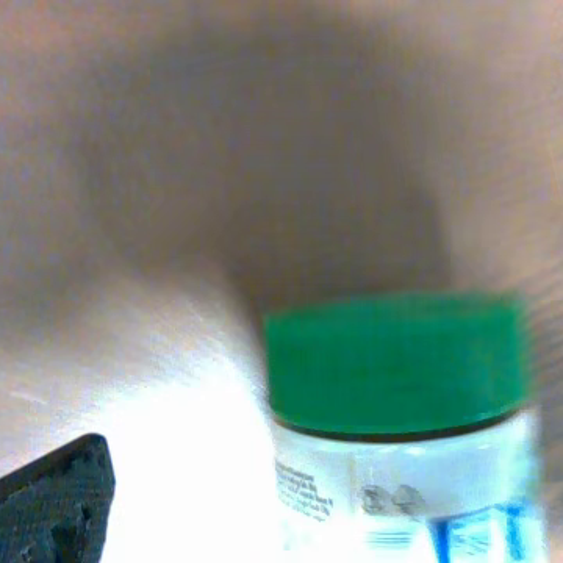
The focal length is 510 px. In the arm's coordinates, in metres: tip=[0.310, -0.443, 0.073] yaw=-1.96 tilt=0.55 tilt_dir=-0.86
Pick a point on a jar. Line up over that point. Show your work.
Jar: pixel (407, 463)
Spot straight below the gripper: (339, 449)
Gap right in the picture: about 0.013 m
Gap up in the picture: about -0.002 m
Picture right, in the arm's axes = (cos(yaw), sin(yaw)) = (cos(-1.96), sin(-1.96)) = (-0.379, -0.925)
Picture up, in the arm's axes = (-sin(yaw), cos(yaw)) = (0.925, -0.379)
Move = gap right * picture right + gap up * picture up = 0.013 * (-0.379, -0.925) + (-0.002) * (0.925, -0.379) = (-0.007, -0.011) m
Target = tip + move = (0.310, -0.443) + (-0.007, -0.011) = (0.303, -0.454) m
Distance to move = sqrt((-0.007)^2 + (-0.011)^2) = 0.013 m
Lined up to begin with (within 0.02 m)? 0.013 < 0.02, so yes
